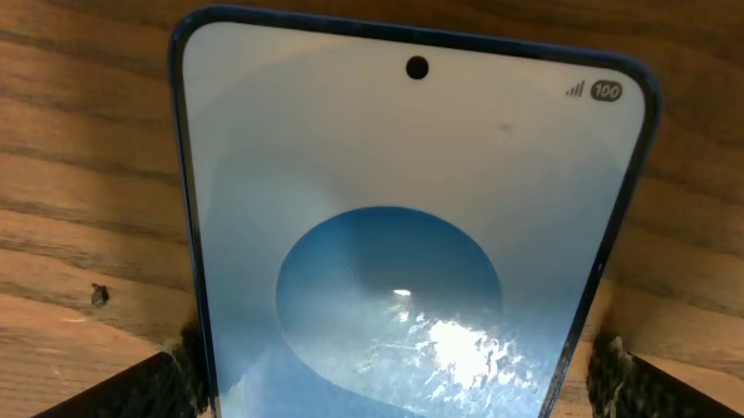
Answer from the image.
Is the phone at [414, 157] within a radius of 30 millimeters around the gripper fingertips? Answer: Nope.
